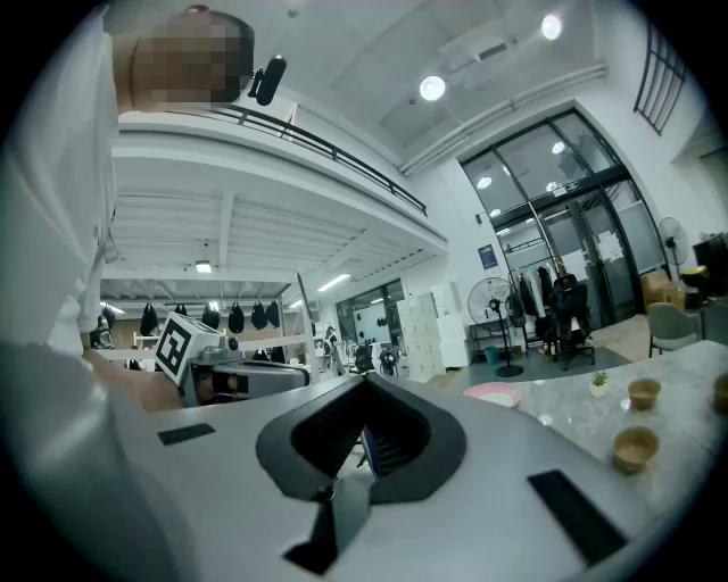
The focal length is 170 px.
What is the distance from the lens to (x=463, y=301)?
336.6cm

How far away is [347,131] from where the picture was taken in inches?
112.84

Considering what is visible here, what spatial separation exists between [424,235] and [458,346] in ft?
7.091

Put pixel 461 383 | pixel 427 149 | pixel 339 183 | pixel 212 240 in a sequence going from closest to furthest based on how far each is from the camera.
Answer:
pixel 339 183 < pixel 212 240 < pixel 461 383 < pixel 427 149

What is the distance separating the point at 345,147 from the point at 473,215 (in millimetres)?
2992

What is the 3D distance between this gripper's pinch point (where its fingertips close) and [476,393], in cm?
83.0

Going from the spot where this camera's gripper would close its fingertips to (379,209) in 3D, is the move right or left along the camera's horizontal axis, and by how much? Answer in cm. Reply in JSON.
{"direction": "right", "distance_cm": 19.8}

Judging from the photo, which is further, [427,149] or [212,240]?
[427,149]

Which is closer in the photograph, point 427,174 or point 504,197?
point 504,197

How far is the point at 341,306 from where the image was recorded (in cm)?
625.9

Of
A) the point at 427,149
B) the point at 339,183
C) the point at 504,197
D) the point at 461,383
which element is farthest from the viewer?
the point at 427,149

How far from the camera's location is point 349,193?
1793 mm

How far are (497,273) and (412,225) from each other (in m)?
1.979

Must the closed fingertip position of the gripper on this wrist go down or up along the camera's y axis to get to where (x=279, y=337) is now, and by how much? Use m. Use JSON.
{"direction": "down", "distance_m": 0.391}

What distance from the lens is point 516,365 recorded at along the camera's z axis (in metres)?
1.995

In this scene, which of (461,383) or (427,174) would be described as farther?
(427,174)

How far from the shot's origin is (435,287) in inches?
139.00

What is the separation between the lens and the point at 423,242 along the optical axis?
303.4cm

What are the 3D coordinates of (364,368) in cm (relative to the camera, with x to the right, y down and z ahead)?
(-0.3, 183.3, 381.3)

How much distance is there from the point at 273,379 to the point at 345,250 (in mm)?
3045

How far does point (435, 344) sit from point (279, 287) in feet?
10.543

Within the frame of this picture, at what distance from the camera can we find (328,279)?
13.724 feet

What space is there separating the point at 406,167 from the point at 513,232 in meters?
3.015

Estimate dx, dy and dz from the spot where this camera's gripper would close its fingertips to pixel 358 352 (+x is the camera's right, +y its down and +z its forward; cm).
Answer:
(-12.9, 141.4, 379.3)

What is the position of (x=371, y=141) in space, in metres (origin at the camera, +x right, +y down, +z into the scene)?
(0.153, -3.400, 3.195)

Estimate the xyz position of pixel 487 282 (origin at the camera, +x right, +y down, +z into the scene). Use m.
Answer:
(2.361, -0.155, 2.902)

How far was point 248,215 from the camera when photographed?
1792 mm
